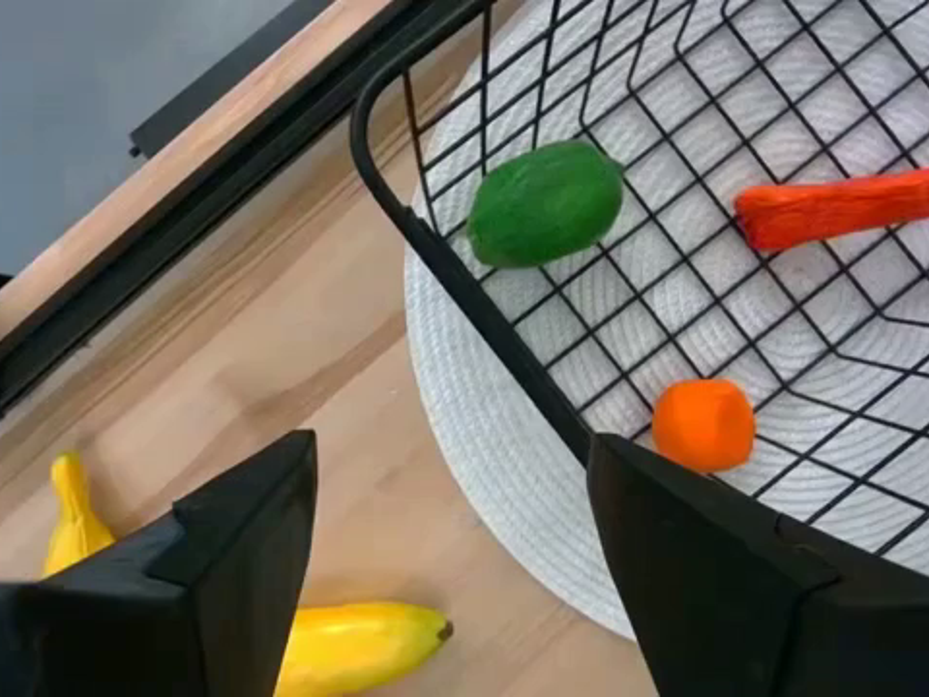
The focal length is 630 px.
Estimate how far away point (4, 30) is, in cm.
113.5
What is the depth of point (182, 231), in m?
0.281
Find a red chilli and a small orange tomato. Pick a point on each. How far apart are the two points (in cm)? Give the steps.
Red chilli: pixel (879, 204), depth ≈ 25.8 cm
Small orange tomato: pixel (701, 421), depth ≈ 26.1 cm
Difference in the image plane ≈ 11.6 cm
Depth difference = 26.1 − 25.8 = 0.3 cm
Total distance = √(difference in the image plane² + depth difference²) = √(11.6² + 0.3²) = 11.6 cm
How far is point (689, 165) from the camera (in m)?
0.289
